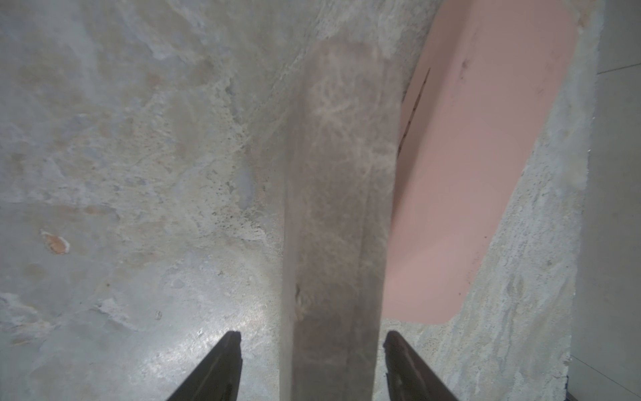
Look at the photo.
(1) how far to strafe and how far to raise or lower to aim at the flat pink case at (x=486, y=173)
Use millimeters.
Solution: right by 92, then up by 50
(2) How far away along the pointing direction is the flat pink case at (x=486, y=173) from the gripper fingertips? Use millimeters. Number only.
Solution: 53
